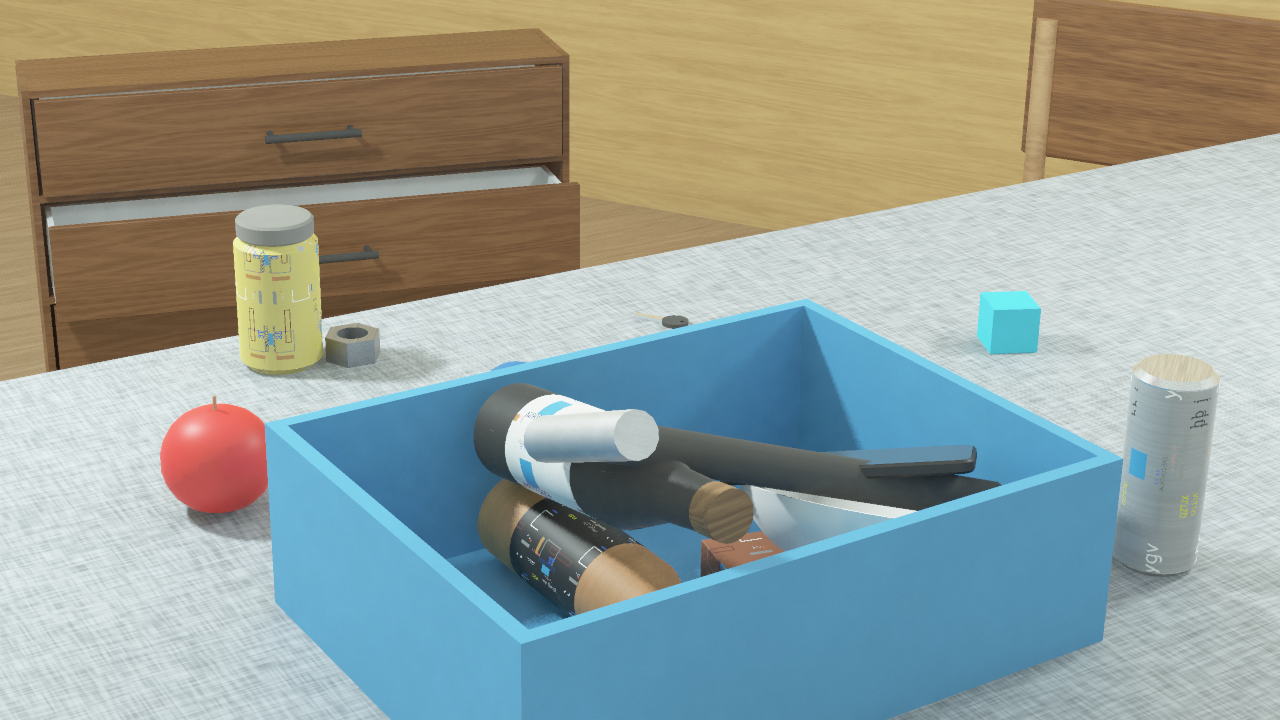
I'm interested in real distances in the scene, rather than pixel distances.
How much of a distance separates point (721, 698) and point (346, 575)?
9.03 inches

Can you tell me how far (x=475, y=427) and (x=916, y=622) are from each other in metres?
0.30

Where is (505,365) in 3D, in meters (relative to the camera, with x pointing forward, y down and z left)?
(1.497, 0.004, 0.096)

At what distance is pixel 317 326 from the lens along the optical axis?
161.3 centimetres

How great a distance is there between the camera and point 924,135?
13.911 ft

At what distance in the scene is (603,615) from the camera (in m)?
1.03

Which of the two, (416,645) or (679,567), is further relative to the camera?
(679,567)

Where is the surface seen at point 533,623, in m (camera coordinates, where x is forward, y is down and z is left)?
(1.261, 0.158, 0.064)

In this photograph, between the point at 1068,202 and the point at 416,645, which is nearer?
the point at 416,645

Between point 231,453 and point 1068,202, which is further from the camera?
point 1068,202

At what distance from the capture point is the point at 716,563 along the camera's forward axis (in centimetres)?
128.1

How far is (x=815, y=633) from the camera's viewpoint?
1.12 metres

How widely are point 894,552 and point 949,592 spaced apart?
0.06 metres

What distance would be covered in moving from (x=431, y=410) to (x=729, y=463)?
0.21 metres

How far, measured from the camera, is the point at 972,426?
1.30 m

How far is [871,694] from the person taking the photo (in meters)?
1.16

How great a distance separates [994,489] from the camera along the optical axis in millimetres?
1172

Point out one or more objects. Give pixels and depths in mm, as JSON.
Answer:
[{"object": "key", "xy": [666, 320], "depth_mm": 1719}, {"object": "can", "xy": [1165, 464], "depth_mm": 1299}]
